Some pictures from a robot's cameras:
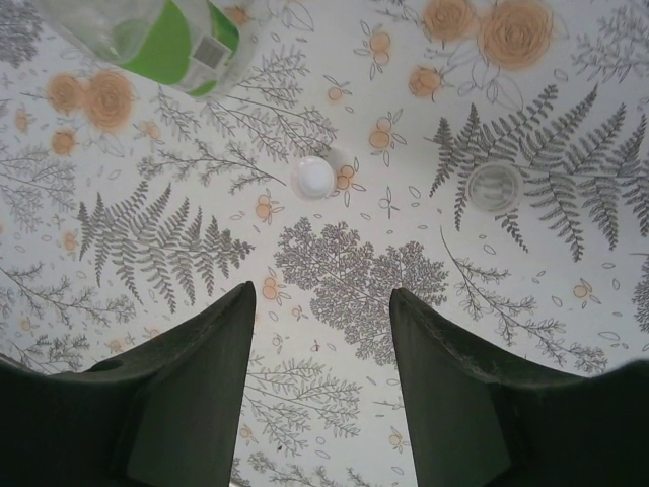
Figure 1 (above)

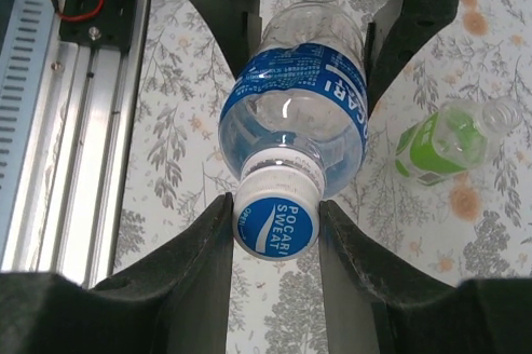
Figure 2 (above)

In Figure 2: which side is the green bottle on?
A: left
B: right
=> B
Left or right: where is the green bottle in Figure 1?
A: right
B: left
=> B
